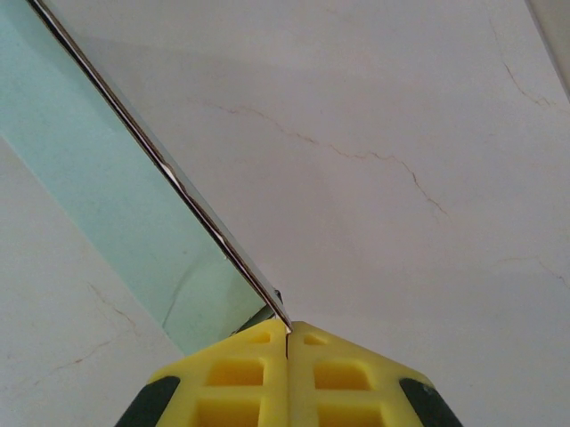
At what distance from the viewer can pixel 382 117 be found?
0.968 ft

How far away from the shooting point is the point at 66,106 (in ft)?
0.301

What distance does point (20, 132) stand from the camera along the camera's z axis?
9.2cm

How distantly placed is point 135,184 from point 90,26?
0.657 feet

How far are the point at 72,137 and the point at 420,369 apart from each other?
28.8 centimetres

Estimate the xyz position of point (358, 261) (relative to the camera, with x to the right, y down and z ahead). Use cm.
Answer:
(5.8, 3.8, 27.1)

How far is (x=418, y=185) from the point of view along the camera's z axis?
298 millimetres

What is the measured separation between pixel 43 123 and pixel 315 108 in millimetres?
213

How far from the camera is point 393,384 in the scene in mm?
62

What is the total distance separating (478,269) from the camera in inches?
12.14

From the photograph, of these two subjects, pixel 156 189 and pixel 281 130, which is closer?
pixel 156 189

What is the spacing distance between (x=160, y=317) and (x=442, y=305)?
0.854 feet

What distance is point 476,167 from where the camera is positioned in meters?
0.322

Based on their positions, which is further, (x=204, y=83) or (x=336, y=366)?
(x=204, y=83)

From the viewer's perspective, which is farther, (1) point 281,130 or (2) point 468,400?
(2) point 468,400

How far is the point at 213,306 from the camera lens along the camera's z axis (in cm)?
9.9

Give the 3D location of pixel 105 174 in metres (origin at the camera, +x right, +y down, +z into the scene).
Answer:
(-0.047, -0.010, 0.093)

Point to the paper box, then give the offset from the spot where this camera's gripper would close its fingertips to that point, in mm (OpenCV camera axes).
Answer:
[116,196], offset (-46, -38, -1)
